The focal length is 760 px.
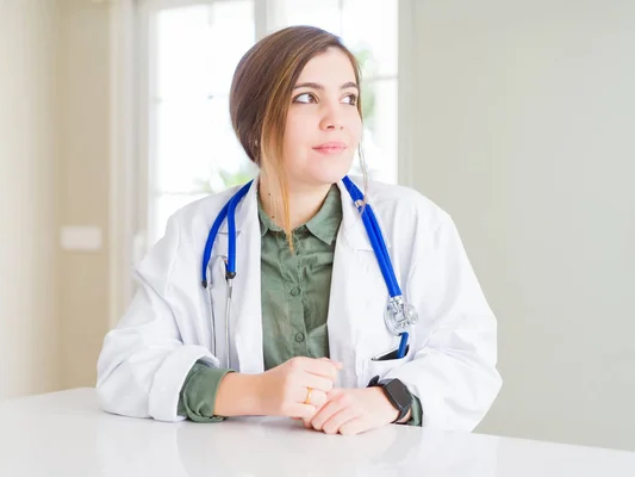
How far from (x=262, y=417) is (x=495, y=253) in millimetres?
1712

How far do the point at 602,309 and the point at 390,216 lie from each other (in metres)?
1.44

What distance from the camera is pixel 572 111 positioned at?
2.64 m

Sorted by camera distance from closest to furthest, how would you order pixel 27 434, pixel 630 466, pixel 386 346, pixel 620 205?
1. pixel 630 466
2. pixel 27 434
3. pixel 386 346
4. pixel 620 205

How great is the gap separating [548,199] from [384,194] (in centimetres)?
137

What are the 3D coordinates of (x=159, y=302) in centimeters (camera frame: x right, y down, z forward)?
(-29, 12, 140)

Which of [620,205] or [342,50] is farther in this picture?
[620,205]

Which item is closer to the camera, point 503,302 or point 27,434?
point 27,434

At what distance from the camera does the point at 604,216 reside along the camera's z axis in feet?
8.46

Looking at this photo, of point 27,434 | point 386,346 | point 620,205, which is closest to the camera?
point 27,434

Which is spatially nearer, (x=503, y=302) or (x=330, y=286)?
(x=330, y=286)

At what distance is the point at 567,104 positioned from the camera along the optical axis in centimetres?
265

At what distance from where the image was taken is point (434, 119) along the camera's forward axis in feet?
9.51

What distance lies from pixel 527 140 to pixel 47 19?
2416 millimetres

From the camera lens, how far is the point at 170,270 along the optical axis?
55.4 inches

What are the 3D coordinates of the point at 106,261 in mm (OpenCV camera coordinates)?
(-1023, 113, 3722)

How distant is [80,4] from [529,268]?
252 centimetres

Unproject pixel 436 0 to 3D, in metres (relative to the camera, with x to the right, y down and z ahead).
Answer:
(0.45, -0.90, 2.89)

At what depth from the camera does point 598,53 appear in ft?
8.51

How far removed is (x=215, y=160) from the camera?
3.65 meters

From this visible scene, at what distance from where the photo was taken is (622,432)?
2536 millimetres

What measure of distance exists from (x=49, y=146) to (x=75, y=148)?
0.12 m

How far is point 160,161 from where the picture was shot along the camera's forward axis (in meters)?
3.77
